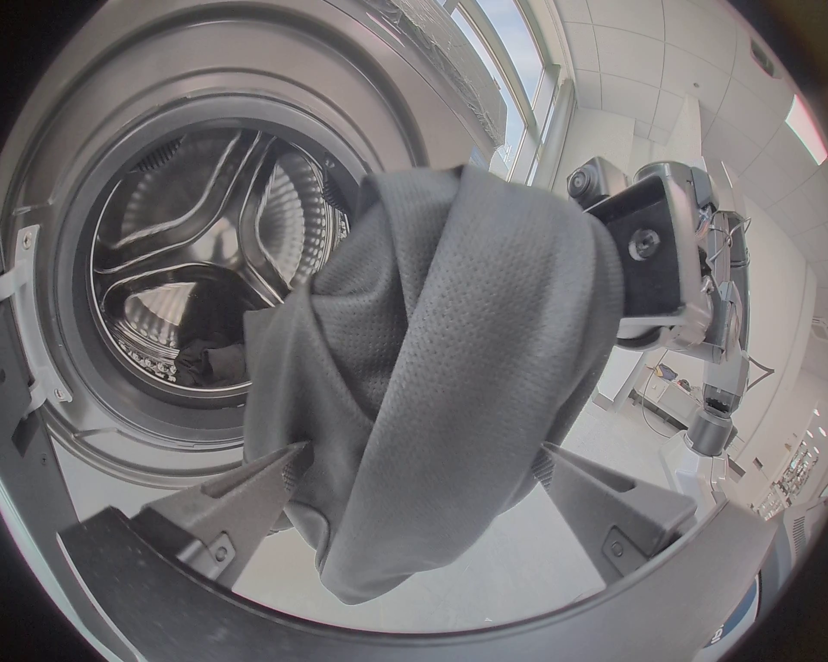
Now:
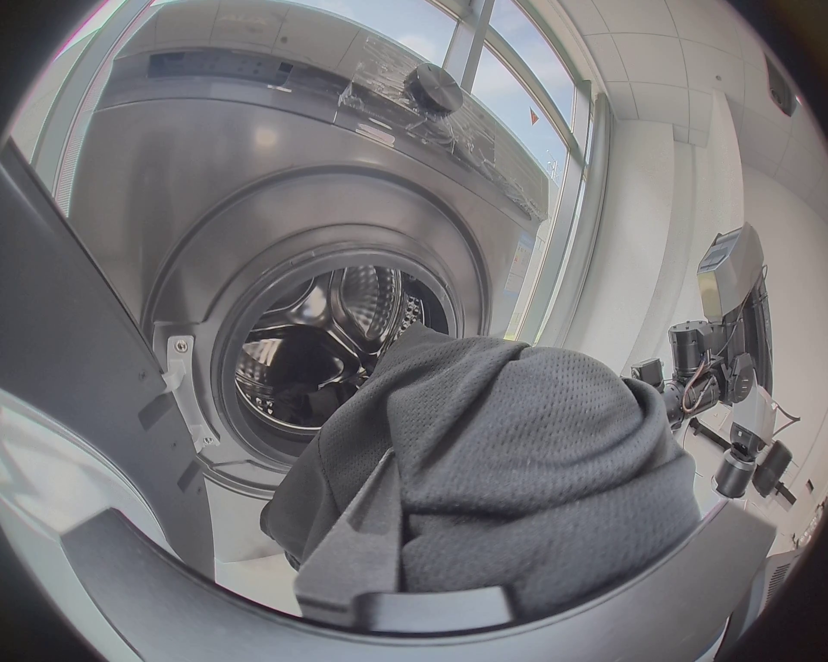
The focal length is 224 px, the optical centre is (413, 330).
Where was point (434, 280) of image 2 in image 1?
[357, 163]
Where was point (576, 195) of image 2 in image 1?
[527, 172]
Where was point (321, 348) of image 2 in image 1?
[232, 297]
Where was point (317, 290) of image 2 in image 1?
[225, 221]
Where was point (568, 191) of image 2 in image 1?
[520, 166]
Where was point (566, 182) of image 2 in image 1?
[519, 157]
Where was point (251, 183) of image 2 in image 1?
out of view
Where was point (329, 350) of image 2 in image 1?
[242, 301]
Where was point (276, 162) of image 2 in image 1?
out of view
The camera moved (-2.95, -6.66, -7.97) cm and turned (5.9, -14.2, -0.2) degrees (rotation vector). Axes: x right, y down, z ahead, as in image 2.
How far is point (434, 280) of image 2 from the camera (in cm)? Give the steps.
In image 1: (357, 163)
Lens distortion: too large to triangulate
Depth ≈ 26.5 cm
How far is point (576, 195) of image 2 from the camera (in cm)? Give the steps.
In image 1: (527, 172)
Lens distortion: too large to triangulate
Depth ≈ 152.0 cm
